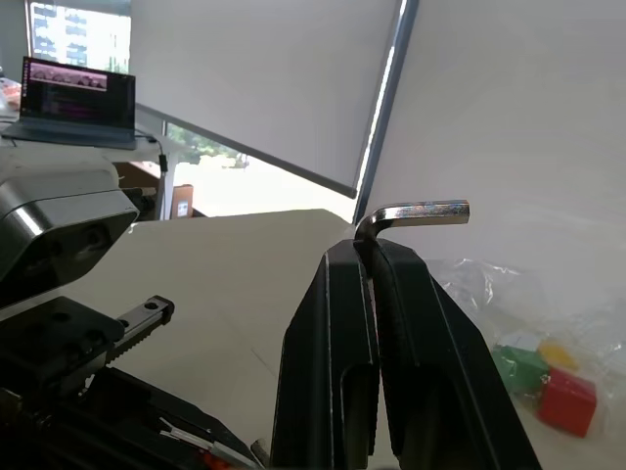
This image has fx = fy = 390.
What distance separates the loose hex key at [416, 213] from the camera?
Approximately 0.089 m.
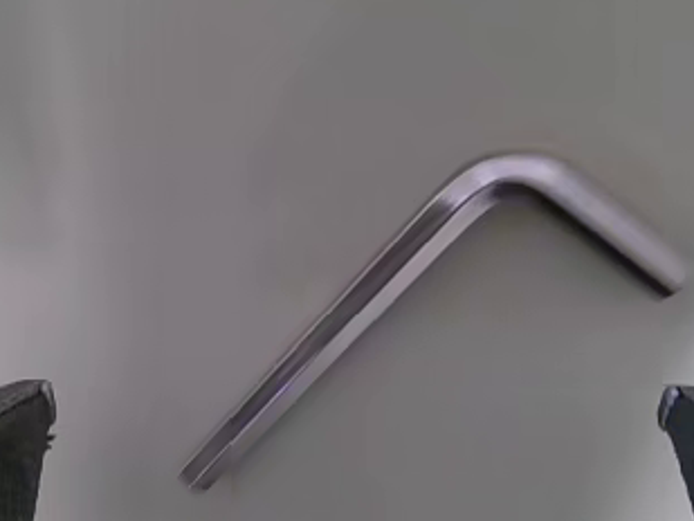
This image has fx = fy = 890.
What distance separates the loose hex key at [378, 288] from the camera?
Approximately 0.124 m.
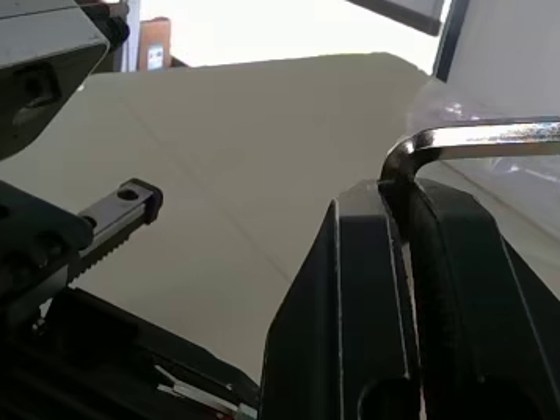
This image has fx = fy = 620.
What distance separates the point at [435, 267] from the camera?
Approximately 0.071 m.
